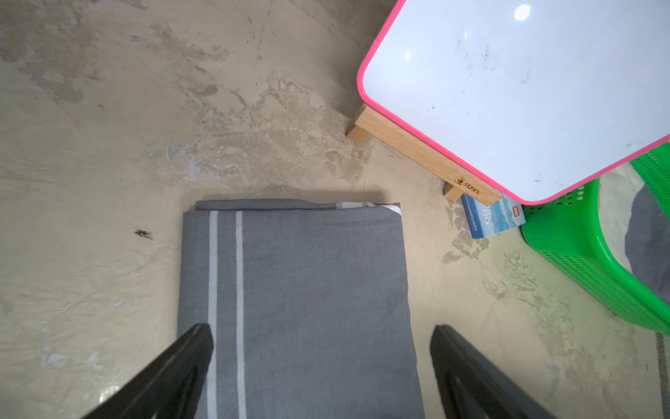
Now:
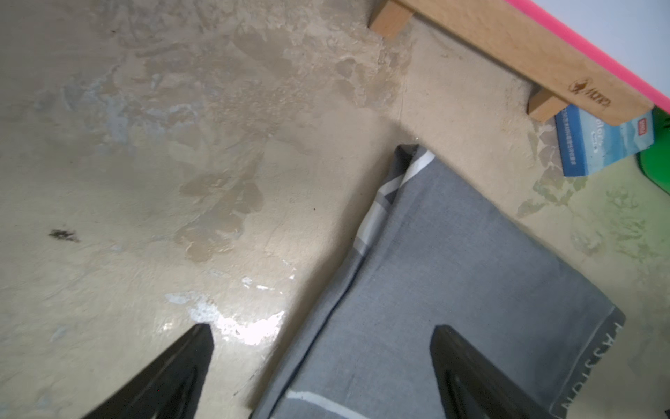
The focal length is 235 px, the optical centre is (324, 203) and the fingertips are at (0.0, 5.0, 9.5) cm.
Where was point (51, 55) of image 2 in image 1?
[166, 130]
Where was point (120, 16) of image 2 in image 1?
[208, 115]
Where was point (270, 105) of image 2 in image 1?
[285, 171]
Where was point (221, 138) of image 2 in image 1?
[253, 186]
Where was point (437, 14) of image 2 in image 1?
[380, 136]
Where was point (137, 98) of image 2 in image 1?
[208, 158]
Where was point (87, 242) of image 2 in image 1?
[156, 240]
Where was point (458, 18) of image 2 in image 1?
[390, 140]
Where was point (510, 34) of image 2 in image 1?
[418, 150]
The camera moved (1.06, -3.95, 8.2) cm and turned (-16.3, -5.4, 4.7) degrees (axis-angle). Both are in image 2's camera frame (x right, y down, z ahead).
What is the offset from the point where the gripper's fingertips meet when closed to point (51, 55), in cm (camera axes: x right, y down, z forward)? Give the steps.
Match in image 1: (166, 130)
Lens distortion: small
With the camera's turn undone = (166, 130) rotated by (16.3, 5.4, -4.7) degrees = (170, 69)
Parallax in x = 170 − 51 = 119 px
Pixels from centre = 170 − 324 = -154 px
Depth = (focal length × move right − pixels from centre × move ahead) ÷ parallax = (235 × 1.06 − (-154) × 8.2) ÷ 119 = (249.1 − (-1262.8)) ÷ 119 = 1511.9 ÷ 119 = 12.7 cm
Right of the camera ≈ -14.9 cm
Down from the camera ≈ -7.5 cm
Offset = (right, down, depth) − fingertips = (-14.9, -7.5, 12.7) − (0.0, 5.0, 9.5) = (-14.9, -12.5, 3.2) cm
Between the fingers? no
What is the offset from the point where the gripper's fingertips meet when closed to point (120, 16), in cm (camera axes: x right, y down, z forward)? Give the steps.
Match in image 1: (208, 115)
Lens distortion: small
With the camera's turn undone = (208, 115) rotated by (16.3, 5.4, -4.7) degrees = (209, 45)
Parallax in x = 209 − 120 = 89 px
Pixels from centre = 209 − 324 = -115 px
Depth = (focal length × move right − pixels from centre × move ahead) ÷ parallax = (235 × 1.06 − (-115) × 8.2) ÷ 89 = (249.1 − (-943)) ÷ 89 = 1192.1 ÷ 89 = 13.4 cm
Right of the camera ≈ -11.6 cm
Down from the camera ≈ -10.0 cm
Offset = (right, down, depth) − fingertips = (-11.6, -10.0, 13.4) − (0.0, 5.0, 9.5) = (-11.6, -15.0, 3.9) cm
Between the fingers? no
